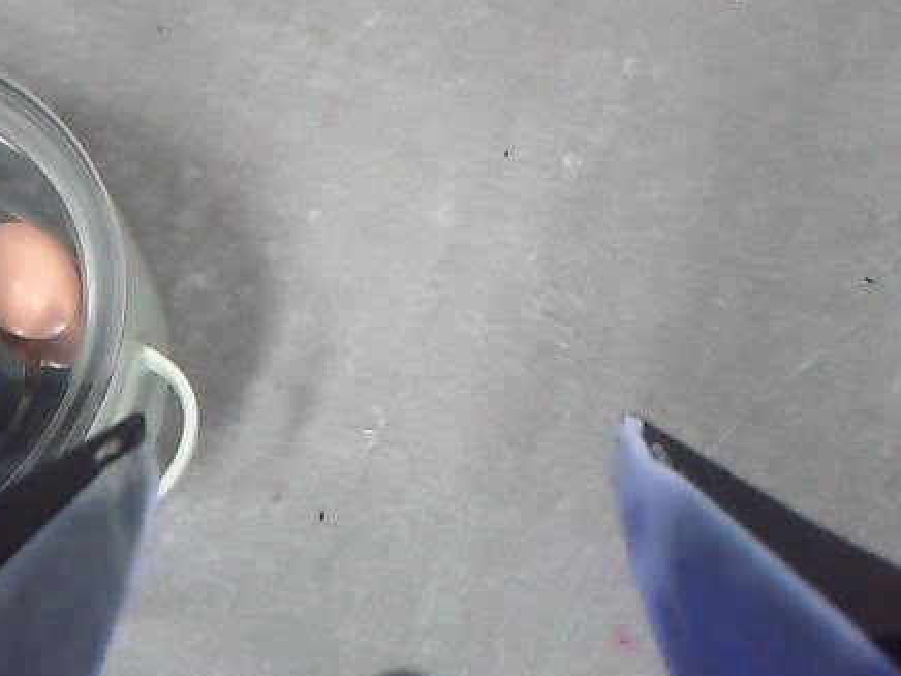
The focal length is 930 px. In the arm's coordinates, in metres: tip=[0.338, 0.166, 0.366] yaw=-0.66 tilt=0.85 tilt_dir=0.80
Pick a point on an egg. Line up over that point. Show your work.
Egg: pixel (25, 271)
Where the gripper would land: (284, 645)
Offset right in the image ≈ -0.127 m
Offset up in the image ≈ 0.144 m
Image right, in the arm's axes = (cos(yaw), sin(yaw)) = (cos(-0.66), sin(-0.66)) = (0.790, -0.613)
Image up, in the arm's axes = (-sin(yaw), cos(yaw)) = (0.613, 0.790)
Move = offset right × image right + offset up × image up = -0.127 × (0.790, -0.613) + 0.144 × (0.613, 0.790) = (-0.012, 0.192) m
Target = tip + move = (0.338, 0.166) + (-0.012, 0.192) = (0.326, 0.358) m
Distance to move = √((-0.012)² + 0.192²) = 0.192 m
Lined up already (within 0.02 m)? 0.192 ≥ 0.02, so no
